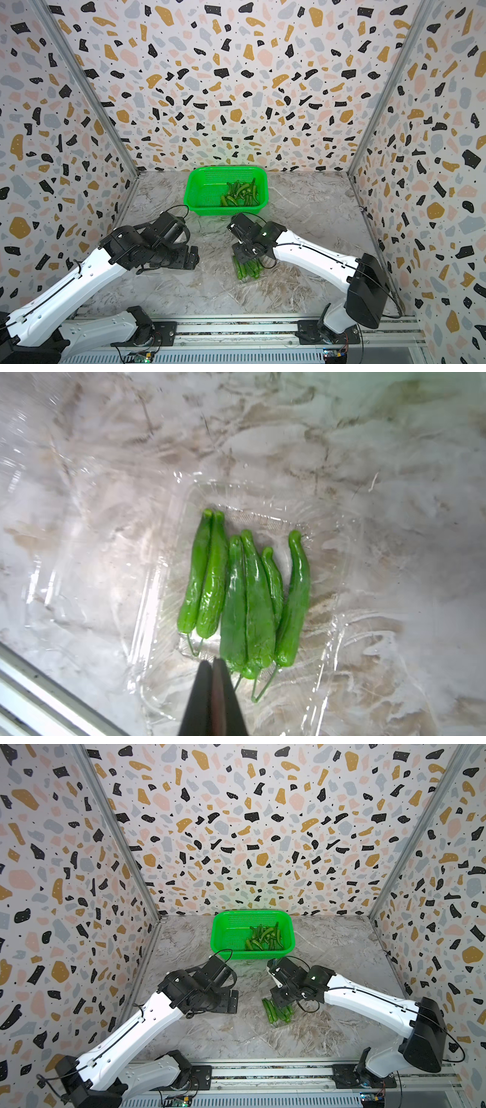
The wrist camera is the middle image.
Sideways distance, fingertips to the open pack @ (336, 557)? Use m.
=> right 0.107
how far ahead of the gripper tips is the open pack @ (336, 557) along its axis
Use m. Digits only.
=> 0.127
